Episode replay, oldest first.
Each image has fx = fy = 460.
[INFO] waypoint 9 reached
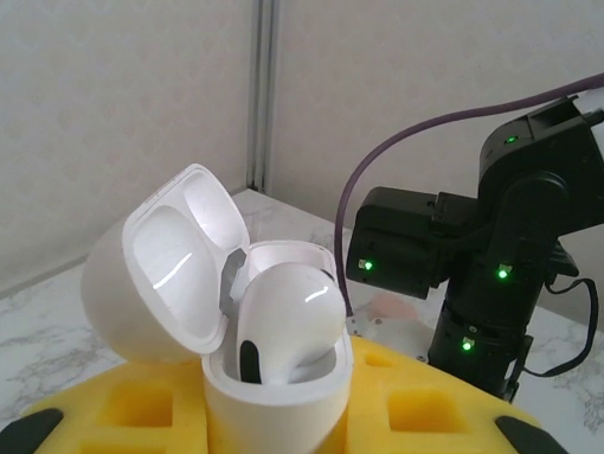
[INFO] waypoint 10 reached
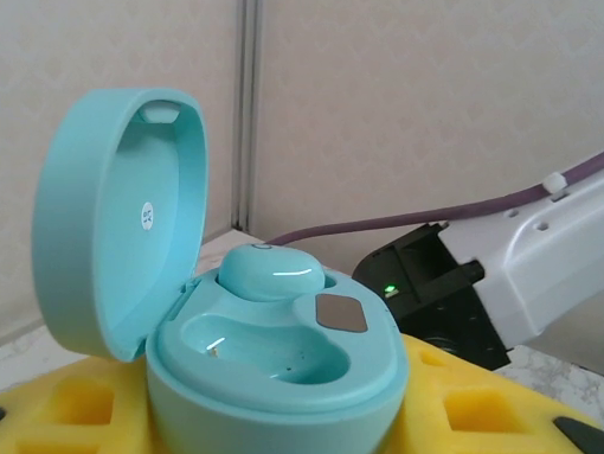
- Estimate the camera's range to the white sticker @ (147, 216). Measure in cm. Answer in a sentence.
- It's about 8.7 centimeters away.
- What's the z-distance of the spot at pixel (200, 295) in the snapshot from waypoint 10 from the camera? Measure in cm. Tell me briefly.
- Roughly 8.2 centimeters from the viewpoint.
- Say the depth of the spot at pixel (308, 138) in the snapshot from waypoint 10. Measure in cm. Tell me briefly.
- Depth: 85.7 centimeters.
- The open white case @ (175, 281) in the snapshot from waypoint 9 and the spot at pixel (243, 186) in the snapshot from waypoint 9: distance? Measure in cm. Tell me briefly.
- Looks like 88.2 centimeters.
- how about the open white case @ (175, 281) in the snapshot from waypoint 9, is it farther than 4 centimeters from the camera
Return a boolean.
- True
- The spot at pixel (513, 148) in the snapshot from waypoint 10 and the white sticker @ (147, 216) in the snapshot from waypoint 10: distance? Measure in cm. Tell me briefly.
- Estimated: 68.9 centimeters.
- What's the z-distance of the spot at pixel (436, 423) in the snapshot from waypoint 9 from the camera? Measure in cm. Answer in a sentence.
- Its depth is about 6.8 centimeters.
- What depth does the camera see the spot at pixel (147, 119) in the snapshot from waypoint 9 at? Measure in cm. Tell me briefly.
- Looks like 67.5 centimeters.
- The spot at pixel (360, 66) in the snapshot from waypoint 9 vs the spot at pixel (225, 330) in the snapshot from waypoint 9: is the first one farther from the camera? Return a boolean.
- True
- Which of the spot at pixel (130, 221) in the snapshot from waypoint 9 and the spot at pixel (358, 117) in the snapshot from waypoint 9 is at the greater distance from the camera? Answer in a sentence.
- The spot at pixel (358, 117) in the snapshot from waypoint 9 is farther.
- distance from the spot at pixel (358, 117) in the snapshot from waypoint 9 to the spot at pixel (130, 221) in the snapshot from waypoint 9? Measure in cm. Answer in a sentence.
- It comes to 75.0 centimeters.
